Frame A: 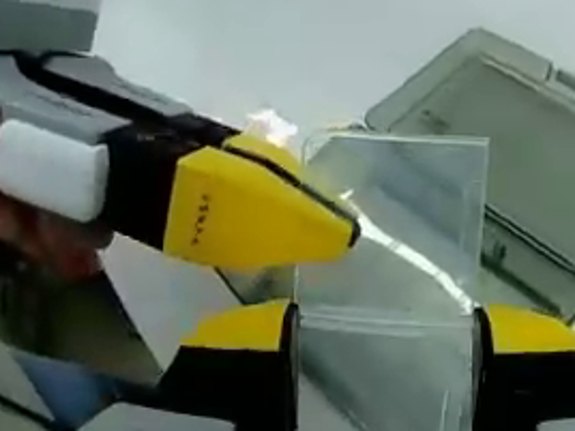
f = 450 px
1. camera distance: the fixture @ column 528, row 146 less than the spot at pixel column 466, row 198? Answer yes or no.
No
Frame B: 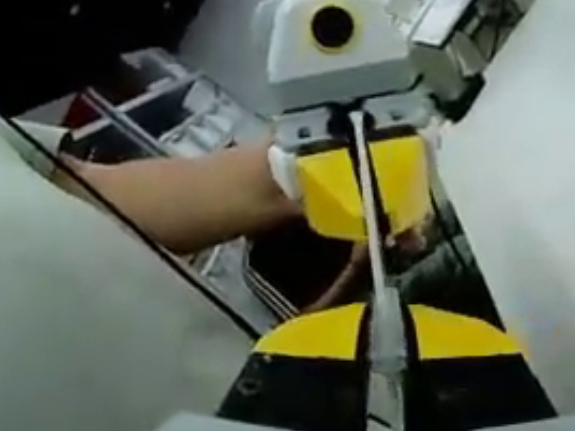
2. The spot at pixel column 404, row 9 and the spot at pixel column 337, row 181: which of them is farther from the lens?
spot at pixel column 404, row 9
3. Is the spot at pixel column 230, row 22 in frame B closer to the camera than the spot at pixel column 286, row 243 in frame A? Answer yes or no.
No
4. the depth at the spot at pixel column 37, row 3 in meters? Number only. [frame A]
0.126
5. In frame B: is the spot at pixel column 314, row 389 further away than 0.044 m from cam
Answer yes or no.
Yes
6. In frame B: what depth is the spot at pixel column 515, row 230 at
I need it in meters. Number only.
0.420
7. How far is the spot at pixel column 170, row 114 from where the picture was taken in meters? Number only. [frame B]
3.056
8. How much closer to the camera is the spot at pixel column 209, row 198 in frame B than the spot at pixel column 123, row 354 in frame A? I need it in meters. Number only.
0.791
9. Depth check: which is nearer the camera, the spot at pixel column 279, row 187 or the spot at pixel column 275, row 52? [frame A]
spot at pixel column 279, row 187
